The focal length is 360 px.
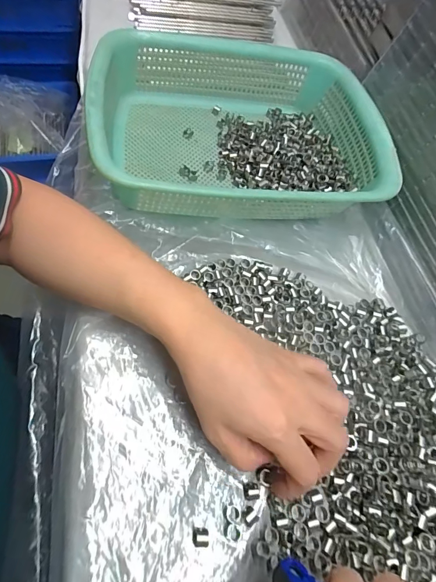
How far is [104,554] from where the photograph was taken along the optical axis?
0.847ft

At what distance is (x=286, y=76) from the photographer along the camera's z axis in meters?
0.422

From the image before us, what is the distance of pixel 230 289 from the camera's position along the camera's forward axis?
0.344m

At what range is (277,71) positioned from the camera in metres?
0.412

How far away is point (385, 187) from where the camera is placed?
34.3 centimetres

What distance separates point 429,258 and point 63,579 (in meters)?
0.379

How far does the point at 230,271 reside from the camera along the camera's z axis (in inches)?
13.82

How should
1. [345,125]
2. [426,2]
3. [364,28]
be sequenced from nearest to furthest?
[426,2], [345,125], [364,28]

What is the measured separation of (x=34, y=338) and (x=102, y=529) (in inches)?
6.00

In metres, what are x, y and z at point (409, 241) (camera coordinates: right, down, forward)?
(0.185, -0.056, 0.381)

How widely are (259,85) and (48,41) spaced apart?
0.870 metres

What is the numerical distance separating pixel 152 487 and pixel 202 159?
0.311m

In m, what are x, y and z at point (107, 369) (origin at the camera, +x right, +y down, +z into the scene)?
(-0.091, 0.058, 0.296)

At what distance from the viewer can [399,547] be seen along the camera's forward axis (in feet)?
0.982

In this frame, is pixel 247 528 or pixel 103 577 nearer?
pixel 103 577

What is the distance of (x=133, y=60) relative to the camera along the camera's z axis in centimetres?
36.8

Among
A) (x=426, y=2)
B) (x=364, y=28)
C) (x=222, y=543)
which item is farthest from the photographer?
(x=364, y=28)

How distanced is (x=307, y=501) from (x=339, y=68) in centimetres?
43.2

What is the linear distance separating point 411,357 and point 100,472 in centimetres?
27.2

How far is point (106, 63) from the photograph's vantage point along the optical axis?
32.1cm

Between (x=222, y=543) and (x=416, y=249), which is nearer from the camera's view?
(x=222, y=543)

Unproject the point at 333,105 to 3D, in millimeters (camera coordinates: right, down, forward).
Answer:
(136, -230, 427)

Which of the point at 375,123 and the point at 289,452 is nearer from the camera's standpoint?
the point at 289,452
